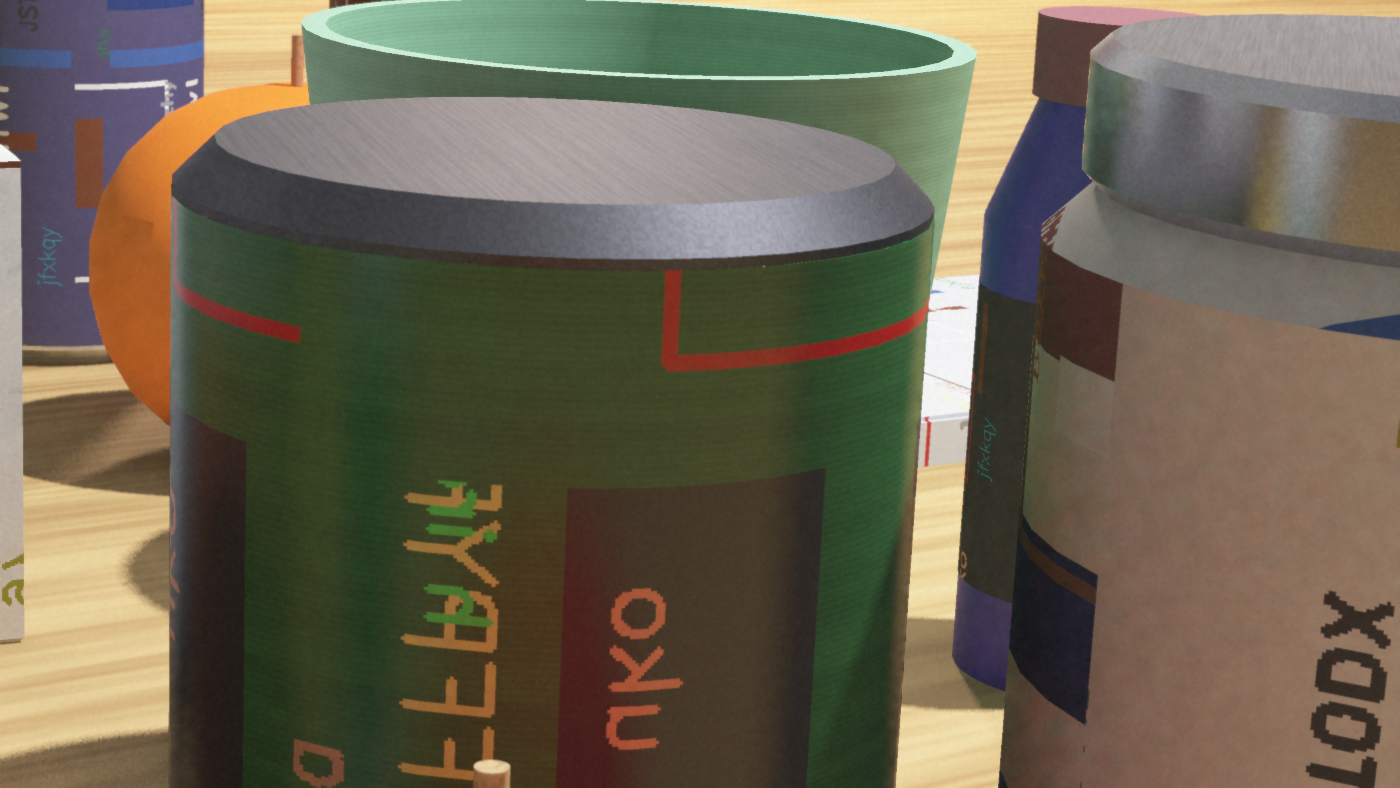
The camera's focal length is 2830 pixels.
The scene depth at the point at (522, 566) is 247 millimetres.
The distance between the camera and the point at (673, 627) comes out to 251 millimetres.
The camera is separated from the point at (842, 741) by 267 millimetres.
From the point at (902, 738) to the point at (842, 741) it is 169 millimetres.
